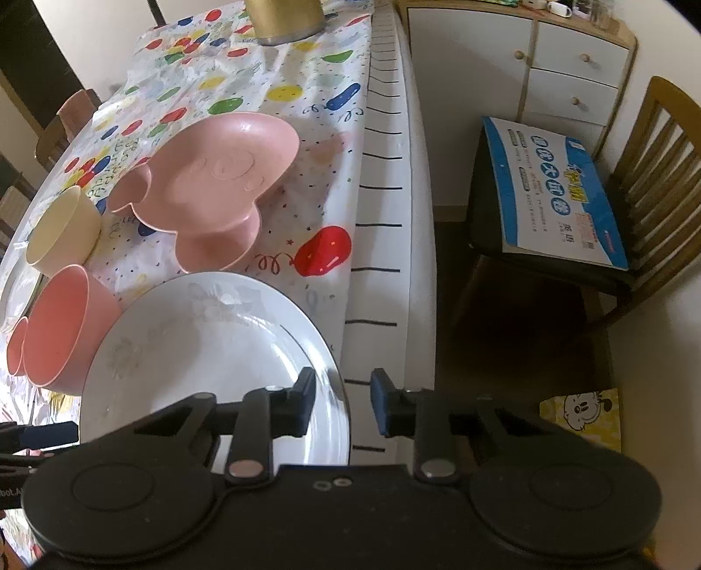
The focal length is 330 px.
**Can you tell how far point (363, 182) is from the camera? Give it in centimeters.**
Somewhere near 25.6 cm.

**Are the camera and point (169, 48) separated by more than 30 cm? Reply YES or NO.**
YES

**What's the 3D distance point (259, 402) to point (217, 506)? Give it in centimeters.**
It's about 4.2 cm.

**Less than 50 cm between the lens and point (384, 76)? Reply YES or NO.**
YES

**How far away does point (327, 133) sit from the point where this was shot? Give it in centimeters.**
It's 30.1 cm away.

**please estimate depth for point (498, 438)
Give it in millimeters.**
Depth: 64 mm.

